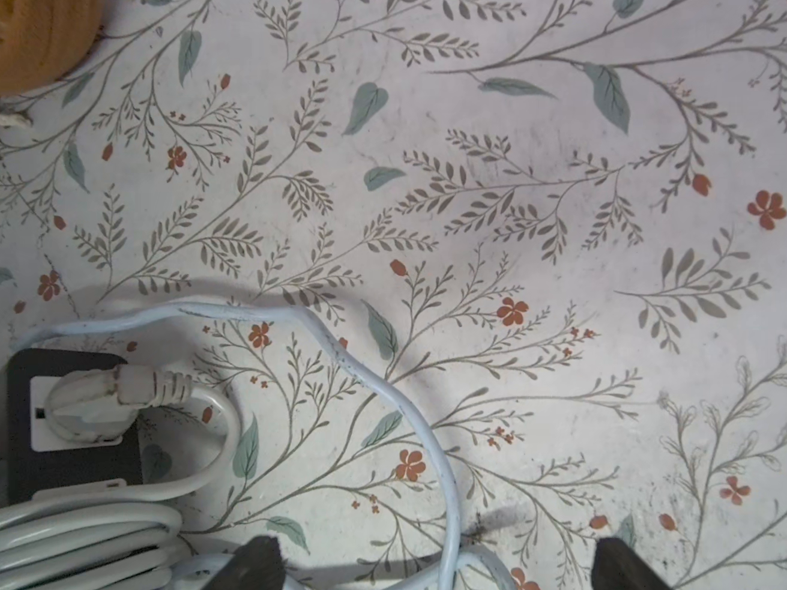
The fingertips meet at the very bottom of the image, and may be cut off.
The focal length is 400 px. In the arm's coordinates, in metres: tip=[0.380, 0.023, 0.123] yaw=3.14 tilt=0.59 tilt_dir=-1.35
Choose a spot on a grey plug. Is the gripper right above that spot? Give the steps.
Grey plug: at (109, 396)
Where the gripper would land: (470, 467)
Gap right in the picture ≈ -0.161 m
Gap up in the picture ≈ 0.033 m
Picture right, in the arm's axes = (cos(yaw), sin(yaw)) = (cos(3.14), sin(3.14)) = (-1.000, 0.002)
Picture up, in the arm's axes = (-sin(yaw), cos(yaw)) = (-0.002, -1.000)
Move = gap right × picture right + gap up × picture up = -0.161 × (-1.000, 0.002) + 0.033 × (-0.002, -1.000) = (0.161, -0.033) m
Goal = tip + move = (0.380, 0.023) + (0.161, -0.033) = (0.541, -0.010) m
Distance to move = √(0.161² + (-0.033)²) = 0.164 m
Lined up (within 0.02 m)? 0.164 ≥ 0.02, so no
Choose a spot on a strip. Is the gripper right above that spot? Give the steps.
Strip: at (22, 474)
Where the gripper would land: (470, 467)
Gap right in the picture ≈ -0.190 m
Gap up in the picture ≈ 0.002 m
Picture right, in the arm's axes = (cos(yaw), sin(yaw)) = (cos(3.14), sin(3.14)) = (-1.000, 0.002)
Picture up, in the arm's axes = (-sin(yaw), cos(yaw)) = (-0.002, -1.000)
Move = gap right × picture right + gap up × picture up = -0.190 × (-1.000, 0.002) + 0.002 × (-0.002, -1.000) = (0.190, -0.002) m
Goal = tip + move = (0.380, 0.023) + (0.190, -0.002) = (0.570, 0.021) m
Distance to move = √(0.190² + (-0.002)²) = 0.190 m
Lined up (within 0.02 m)? 0.190 ≥ 0.02, so no
